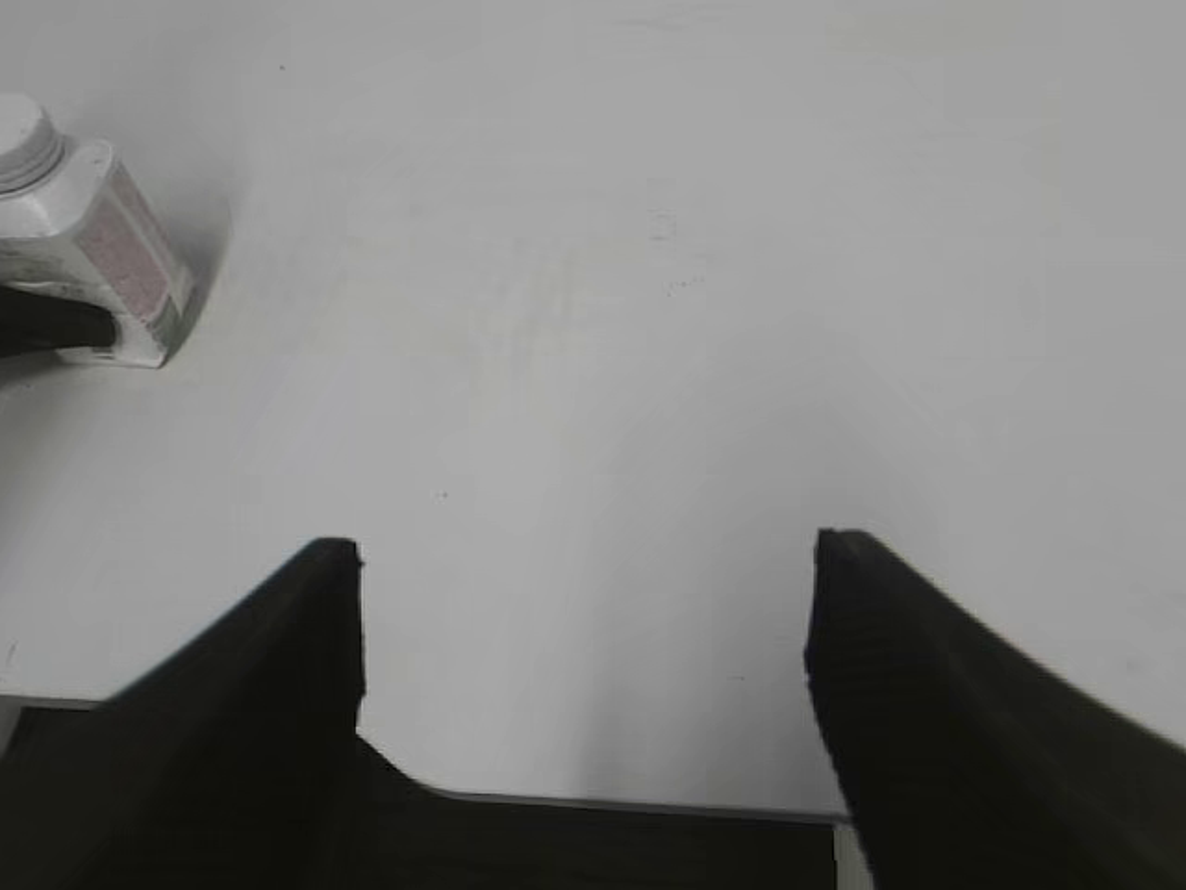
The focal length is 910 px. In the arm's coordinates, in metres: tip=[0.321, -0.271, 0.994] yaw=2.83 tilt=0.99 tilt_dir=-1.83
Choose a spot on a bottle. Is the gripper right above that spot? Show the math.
Bottle: at (102, 251)
Spot straight below the gripper: (624, 840)
Offset right in the image ≈ -0.212 m
Offset up in the image ≈ 0.224 m
Image right, in the arm's axes = (cos(yaw), sin(yaw)) = (cos(2.83), sin(2.83)) = (-0.952, 0.307)
Image up, in the arm's axes = (-sin(yaw), cos(yaw)) = (-0.307, -0.952)
Move = offset right × image right + offset up × image up = -0.212 × (-0.952, 0.307) + 0.224 × (-0.307, -0.952) = (0.133, -0.278) m
New position = tip + move = (0.321, -0.271) + (0.133, -0.278) = (0.454, -0.549) m
Distance to move = √(0.133² + (-0.278)²) = 0.308 m
Lined up (within 0.02 m)? 0.308 ≥ 0.02, so no
